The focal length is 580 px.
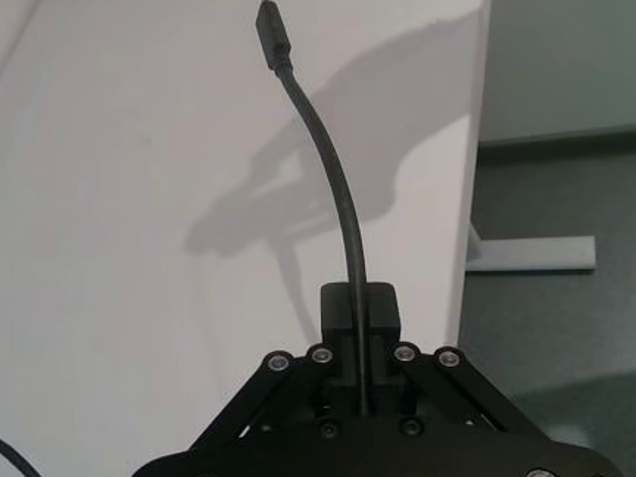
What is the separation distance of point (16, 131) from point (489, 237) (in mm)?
1159

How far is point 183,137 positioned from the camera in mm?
491

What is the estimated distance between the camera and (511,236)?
145.5 cm

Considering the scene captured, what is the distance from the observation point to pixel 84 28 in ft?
2.237

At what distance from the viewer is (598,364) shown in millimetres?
1204

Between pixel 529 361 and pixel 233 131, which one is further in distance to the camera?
pixel 529 361

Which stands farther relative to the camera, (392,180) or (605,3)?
(605,3)

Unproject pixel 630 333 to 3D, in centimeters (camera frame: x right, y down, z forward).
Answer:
(67.3, 20.4, 121.7)

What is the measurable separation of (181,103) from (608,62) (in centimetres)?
106.5

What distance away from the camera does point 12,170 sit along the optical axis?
556 millimetres

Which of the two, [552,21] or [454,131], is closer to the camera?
[454,131]

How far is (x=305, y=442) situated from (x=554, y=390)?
1.232 meters

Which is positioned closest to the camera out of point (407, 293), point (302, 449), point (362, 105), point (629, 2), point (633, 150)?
point (302, 449)

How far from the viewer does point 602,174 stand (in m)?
1.467

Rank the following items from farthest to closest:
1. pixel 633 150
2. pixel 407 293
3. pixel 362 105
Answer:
pixel 633 150, pixel 362 105, pixel 407 293

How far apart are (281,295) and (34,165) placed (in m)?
0.324

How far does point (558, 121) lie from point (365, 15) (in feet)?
3.575

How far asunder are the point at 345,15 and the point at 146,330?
30.4cm

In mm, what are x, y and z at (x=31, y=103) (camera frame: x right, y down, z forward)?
(-302, -142, 618)

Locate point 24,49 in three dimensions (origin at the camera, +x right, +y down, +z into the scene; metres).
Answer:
(-0.355, -0.229, 0.708)

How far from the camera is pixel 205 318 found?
369 millimetres

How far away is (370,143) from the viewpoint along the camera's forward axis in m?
0.388

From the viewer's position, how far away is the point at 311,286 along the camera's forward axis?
0.350 meters
